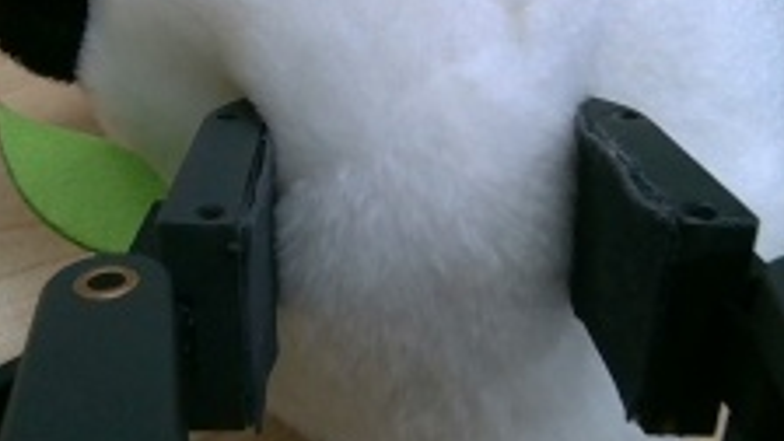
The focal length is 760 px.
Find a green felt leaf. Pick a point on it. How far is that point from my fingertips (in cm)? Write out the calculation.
Where the fingertips would meet: pixel (408, 197), depth ≈ 11.4 cm
Green felt leaf: pixel (75, 187), depth ≈ 14.8 cm
Ahead = object depth − fingertip depth = 14.8 − 11.4 = 3.4 cm
Right of the fingertips ≈ -6.2 cm
Down from the fingertips ≈ 0.0 cm
Total distance = √(ahead² + right² + down²) = √(3.4² + (-6.2)² + 0.0²) = 7.1 cm
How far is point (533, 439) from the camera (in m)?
0.09
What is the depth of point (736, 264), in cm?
6.9
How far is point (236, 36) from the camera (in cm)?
9.3
